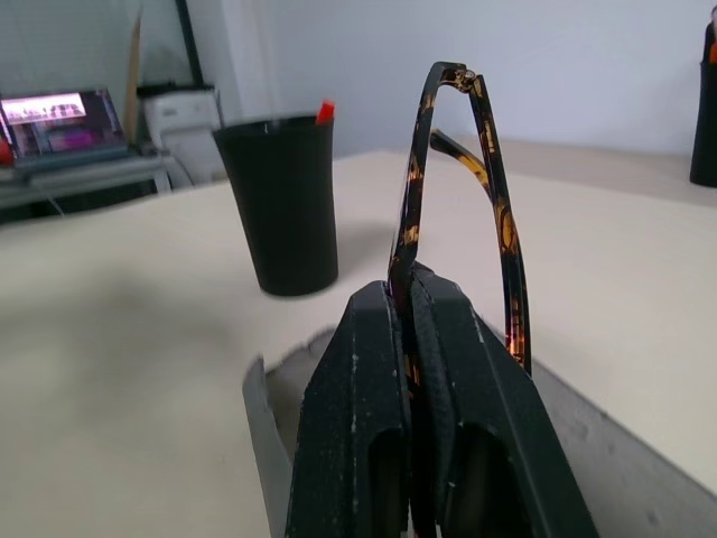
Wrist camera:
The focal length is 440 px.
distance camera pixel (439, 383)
Pixel (439, 383) sits about 61 mm away.
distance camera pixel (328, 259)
Pixel (328, 259) sits about 315 mm away.
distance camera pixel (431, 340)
Pixel (431, 340) sits about 67 mm away.
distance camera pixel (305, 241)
Pixel (305, 241) sits about 301 mm away.
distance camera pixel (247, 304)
Pixel (247, 304) sits about 309 mm away.
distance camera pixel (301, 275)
Pixel (301, 275) sits about 309 mm away.
